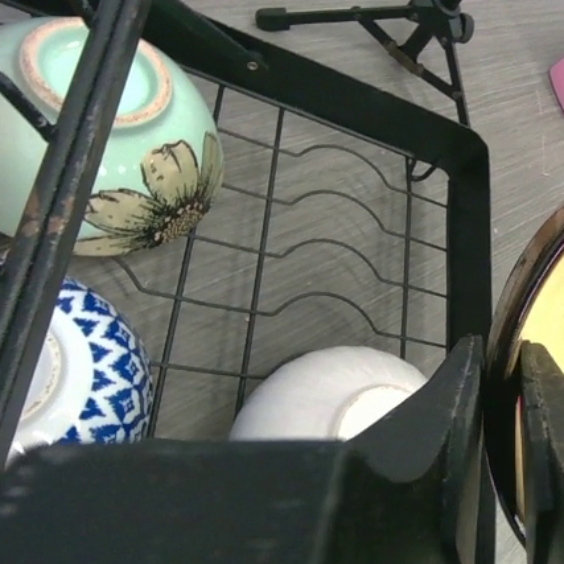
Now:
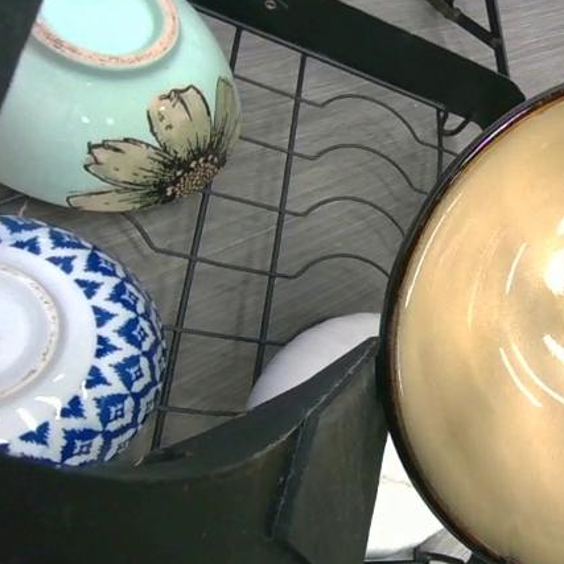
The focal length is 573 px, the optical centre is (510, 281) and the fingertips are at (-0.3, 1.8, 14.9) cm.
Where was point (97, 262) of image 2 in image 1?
[92, 302]
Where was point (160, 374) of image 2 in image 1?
[147, 407]
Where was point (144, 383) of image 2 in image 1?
[134, 415]
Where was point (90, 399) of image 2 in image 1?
[86, 429]
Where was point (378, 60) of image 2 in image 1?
[350, 112]
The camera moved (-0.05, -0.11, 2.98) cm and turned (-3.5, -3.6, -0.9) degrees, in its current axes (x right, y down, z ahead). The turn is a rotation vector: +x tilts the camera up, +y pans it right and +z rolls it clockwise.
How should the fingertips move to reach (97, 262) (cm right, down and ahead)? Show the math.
Match in image 1: (92, 302)
Lens distortion: small
With the camera's turn undone = (92, 302) rotated by (3.5, 3.6, 0.9) degrees = (145, 261)
Shift in x = 145 - 97 = 48 px
Pixels from centre = 145 - 510 = -365 px
Depth = (focal length * move right - pixels from centre * move ahead) / shift = (573 * (-0.05) - (-365) * 2.98) / 48 = (-28.65 - (-1087.7)) / 48 = 1059.05 / 48 = 22.1 cm
Right of the camera: about -16.2 cm
Down from the camera: about -0.7 cm
From the fingertips = (right, down, depth) - fingertips = (-16.2, -0.7, 22.1) - (-0.3, 1.8, 14.9) = (-15.9, -2.5, 7.2) cm
If I closed now, would that point be between the fingertips? no
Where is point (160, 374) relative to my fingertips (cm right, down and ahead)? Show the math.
Match in image 1: (147, 407)
Lens distortion: small
With the camera's turn undone = (147, 407) rotated by (3.5, 3.6, 0.9) degrees = (198, 362)
Shift in x = 198 - 160 = 38 px
Pixels from centre = 198 - 510 = -312 px
Depth = (focal length * move right - pixels from centre * move ahead) / shift = (573 * (-0.05) - (-312) * 2.98) / 38 = (-28.65 - (-929.76)) / 38 = 901.11 / 38 = 23.7 cm
Right of the camera = (x - centre x) * depth / focal length = (160 - 510) * 23.7 / 573 = -14.5 cm
Down from the camera = (y - centre y) * depth / focal length = (374 - 281) * 23.7 / 573 = 3.8 cm
From the fingertips = (right, down, depth) - fingertips = (-14.5, 3.8, 23.7) - (-0.3, 1.8, 14.9) = (-14.2, 2.0, 8.8) cm
If I closed now, would that point be between the fingertips? no
